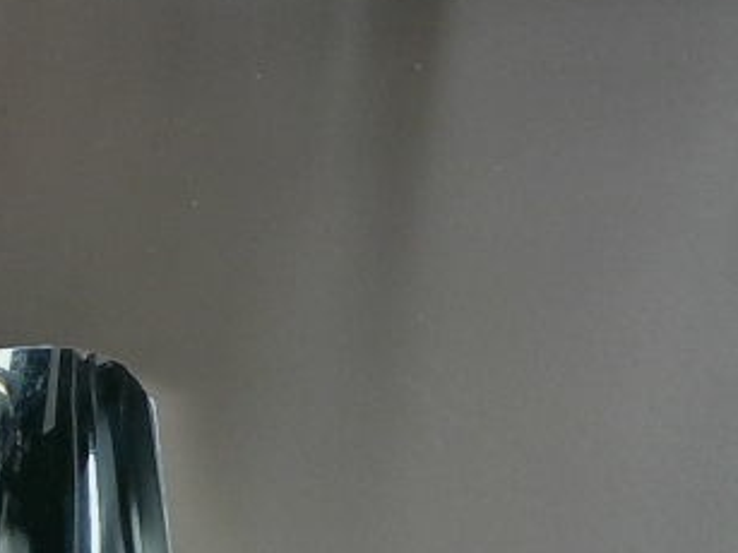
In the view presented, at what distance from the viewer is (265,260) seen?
345mm

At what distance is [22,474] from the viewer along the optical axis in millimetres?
317

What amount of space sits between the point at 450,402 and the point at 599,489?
53 millimetres

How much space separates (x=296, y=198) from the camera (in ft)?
1.136

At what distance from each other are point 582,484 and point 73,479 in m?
0.153

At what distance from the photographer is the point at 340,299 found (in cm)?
34.5

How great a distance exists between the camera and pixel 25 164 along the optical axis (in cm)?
34.2

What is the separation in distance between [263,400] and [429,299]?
0.197ft

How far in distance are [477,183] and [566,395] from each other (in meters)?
0.071

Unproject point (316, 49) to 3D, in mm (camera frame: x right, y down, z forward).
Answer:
(-17, -72, 349)

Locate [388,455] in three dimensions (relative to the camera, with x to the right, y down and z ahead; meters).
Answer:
(0.006, 0.055, 0.343)

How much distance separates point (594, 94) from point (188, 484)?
17.6cm

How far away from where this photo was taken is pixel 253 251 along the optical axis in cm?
34.5

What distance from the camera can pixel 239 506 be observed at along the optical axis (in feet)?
1.115

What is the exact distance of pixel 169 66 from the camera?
346 millimetres

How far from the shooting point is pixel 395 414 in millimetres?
344

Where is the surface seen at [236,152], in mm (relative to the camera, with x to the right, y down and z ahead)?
(-41, -39, 346)

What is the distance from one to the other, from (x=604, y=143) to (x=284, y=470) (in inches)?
5.63
